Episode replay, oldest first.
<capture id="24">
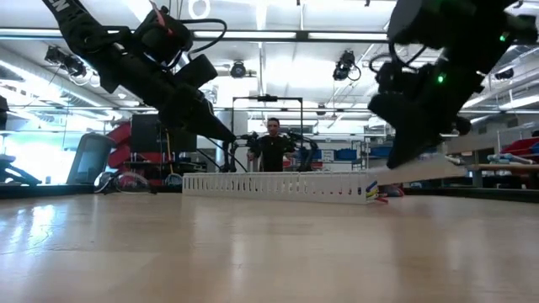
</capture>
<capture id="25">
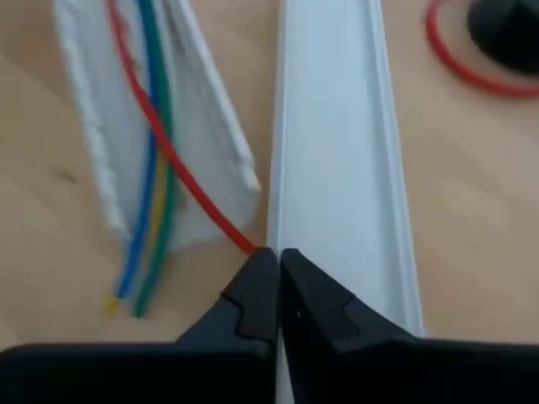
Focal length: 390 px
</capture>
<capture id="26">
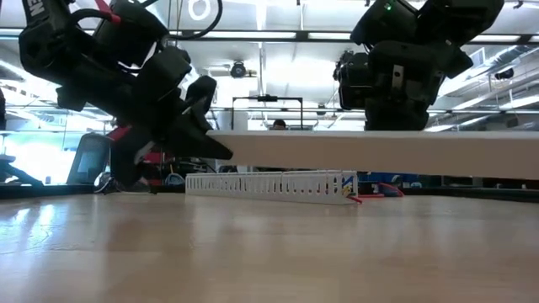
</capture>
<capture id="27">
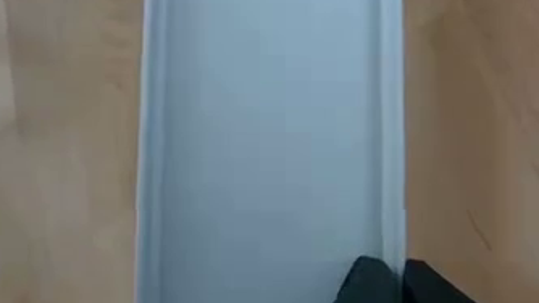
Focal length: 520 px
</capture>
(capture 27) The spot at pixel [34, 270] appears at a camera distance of 252 mm.
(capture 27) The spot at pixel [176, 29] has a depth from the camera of 129 mm.
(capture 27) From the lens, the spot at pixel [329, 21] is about 122 mm away.
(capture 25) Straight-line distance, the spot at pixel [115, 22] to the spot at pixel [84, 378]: 197 mm.
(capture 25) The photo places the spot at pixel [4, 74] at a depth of 184 mm.
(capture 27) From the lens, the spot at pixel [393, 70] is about 117 mm away.
